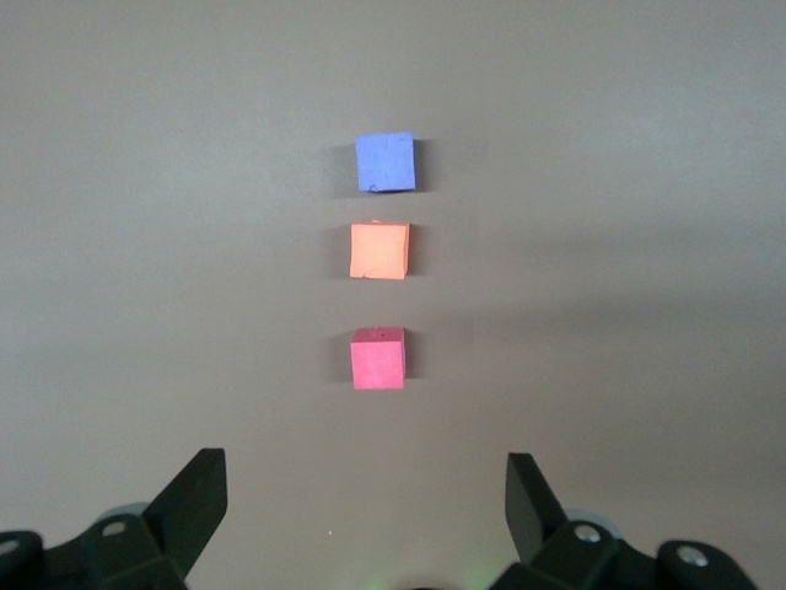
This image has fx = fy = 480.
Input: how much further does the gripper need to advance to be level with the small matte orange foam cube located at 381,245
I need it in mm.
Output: 381 millimetres in the pointing direction.
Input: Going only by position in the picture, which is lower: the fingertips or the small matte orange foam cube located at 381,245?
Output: In the picture, the fingertips appear lower than the small matte orange foam cube located at 381,245.
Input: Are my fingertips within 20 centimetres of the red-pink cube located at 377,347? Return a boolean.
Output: False
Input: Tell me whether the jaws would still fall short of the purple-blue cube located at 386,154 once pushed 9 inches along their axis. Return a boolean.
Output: True
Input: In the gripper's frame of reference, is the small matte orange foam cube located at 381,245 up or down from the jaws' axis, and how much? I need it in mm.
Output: Move the gripper 91 millimetres up.
